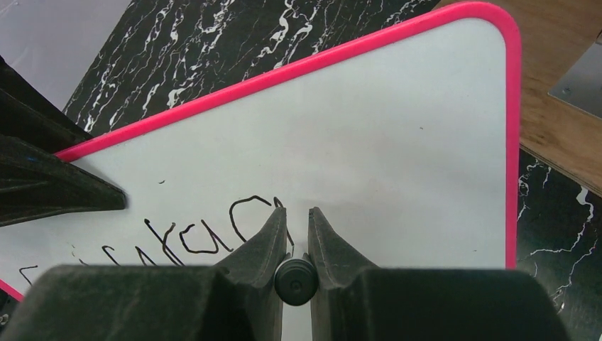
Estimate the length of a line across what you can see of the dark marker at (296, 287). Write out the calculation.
Actual size ~ 1.5 cm
Opposite edges: (296, 258), (296, 305)
Size in pixels = 305 - 258 = 47 px
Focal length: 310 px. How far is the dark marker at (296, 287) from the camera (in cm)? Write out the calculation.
Distance from the camera = focal length * actual size / size in pixels = 310 * 1.5 / 47 = 9.9 cm
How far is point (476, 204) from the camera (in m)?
0.172
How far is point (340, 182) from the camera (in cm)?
16.8
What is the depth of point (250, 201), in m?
0.177
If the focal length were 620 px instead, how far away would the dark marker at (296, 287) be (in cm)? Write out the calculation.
Distance from the camera = focal length * actual size / size in pixels = 620 * 1.5 / 47 = 19.8 cm
